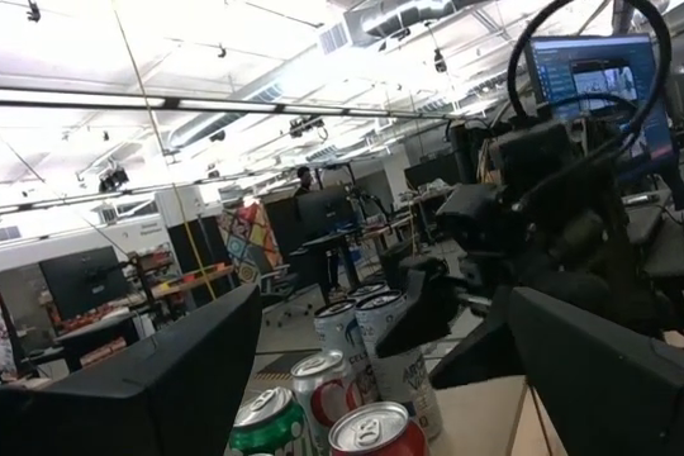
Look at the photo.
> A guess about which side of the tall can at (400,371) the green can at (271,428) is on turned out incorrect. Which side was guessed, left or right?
Right
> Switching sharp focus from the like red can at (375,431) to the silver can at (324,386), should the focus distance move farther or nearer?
Farther
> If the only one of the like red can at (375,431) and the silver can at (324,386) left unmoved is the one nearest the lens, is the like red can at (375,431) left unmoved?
Yes
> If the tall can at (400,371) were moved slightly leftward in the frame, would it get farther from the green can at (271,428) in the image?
No
